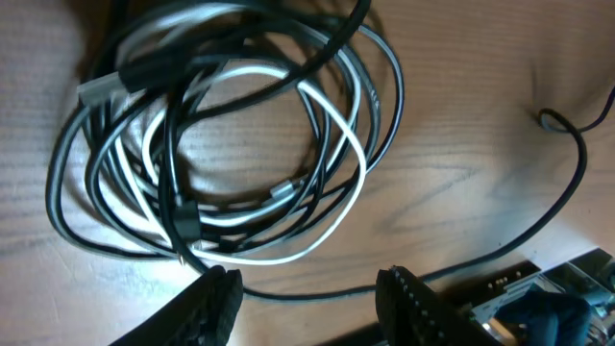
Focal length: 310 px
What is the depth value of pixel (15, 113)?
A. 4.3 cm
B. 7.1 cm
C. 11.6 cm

C

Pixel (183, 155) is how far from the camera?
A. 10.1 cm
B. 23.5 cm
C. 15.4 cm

C

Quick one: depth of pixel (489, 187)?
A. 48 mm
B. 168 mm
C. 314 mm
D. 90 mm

C

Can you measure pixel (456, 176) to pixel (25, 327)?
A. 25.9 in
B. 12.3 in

B

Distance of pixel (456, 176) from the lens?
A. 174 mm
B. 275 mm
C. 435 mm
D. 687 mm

B

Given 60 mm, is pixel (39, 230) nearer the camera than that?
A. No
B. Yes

A

